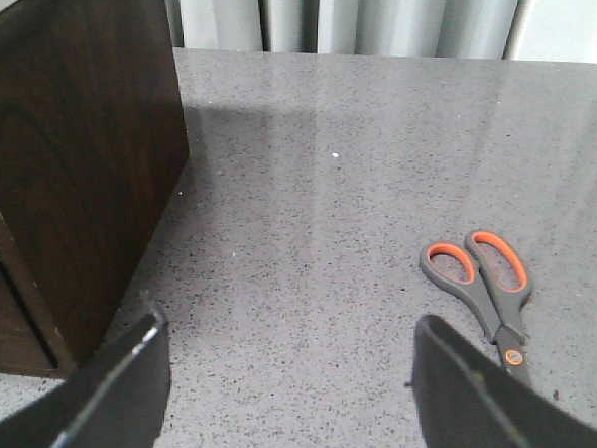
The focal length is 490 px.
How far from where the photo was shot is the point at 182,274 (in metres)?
0.382

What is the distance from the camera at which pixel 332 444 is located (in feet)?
0.948

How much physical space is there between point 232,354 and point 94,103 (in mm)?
181

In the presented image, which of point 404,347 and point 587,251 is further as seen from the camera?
point 587,251

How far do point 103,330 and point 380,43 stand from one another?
21.26 inches

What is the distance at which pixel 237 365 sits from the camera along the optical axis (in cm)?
32.6

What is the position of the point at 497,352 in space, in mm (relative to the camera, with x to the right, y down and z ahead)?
(133, 86, 335)

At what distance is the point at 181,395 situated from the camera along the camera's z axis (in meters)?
0.310

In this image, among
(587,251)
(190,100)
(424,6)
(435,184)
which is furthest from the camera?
(424,6)

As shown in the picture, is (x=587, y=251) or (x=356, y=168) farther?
(x=356, y=168)

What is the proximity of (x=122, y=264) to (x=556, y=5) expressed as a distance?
0.598 m

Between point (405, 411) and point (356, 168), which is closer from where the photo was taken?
point (405, 411)

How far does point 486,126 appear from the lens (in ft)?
1.785

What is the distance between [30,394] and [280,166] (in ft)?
0.930

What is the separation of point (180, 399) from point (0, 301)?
11.7 cm

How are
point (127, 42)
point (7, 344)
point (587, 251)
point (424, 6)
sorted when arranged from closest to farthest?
point (7, 344) < point (127, 42) < point (587, 251) < point (424, 6)

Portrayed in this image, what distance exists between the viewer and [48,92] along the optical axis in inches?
9.74

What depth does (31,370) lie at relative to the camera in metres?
0.309

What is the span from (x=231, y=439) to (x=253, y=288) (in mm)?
113

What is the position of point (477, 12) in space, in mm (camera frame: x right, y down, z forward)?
(233, -275, 643)

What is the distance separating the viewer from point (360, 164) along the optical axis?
49.3cm

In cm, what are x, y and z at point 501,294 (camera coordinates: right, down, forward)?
(14.6, 5.0, 35.8)

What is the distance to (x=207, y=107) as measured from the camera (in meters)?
0.574
